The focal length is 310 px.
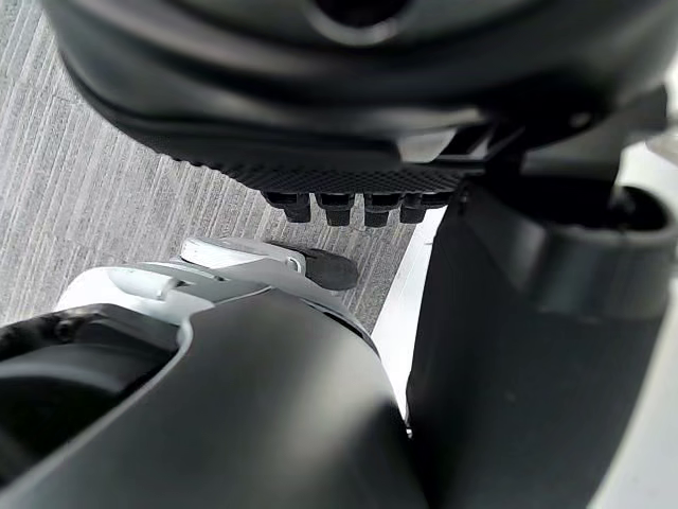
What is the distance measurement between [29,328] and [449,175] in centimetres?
9.8

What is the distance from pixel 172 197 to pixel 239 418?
59.8cm

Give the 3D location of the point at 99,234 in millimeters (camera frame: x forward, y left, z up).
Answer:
(551, 453, 66)

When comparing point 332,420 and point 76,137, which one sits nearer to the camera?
point 332,420

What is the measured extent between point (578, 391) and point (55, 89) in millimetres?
775

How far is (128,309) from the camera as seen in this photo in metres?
0.092

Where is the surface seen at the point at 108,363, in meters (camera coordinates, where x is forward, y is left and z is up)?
(0.063, 0.050, -0.018)

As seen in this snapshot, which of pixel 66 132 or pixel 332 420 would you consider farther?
pixel 66 132

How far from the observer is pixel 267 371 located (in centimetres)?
6.9

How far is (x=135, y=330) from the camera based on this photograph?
7.4cm

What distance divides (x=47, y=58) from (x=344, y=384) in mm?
765

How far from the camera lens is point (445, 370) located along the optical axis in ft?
0.198

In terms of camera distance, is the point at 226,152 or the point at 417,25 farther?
the point at 226,152

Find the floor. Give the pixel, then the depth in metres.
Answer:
[117,203], 0.545 metres

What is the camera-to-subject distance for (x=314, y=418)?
0.064 metres

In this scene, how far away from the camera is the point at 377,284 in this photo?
24.10 inches

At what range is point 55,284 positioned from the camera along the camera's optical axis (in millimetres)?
558

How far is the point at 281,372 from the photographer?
0.070m
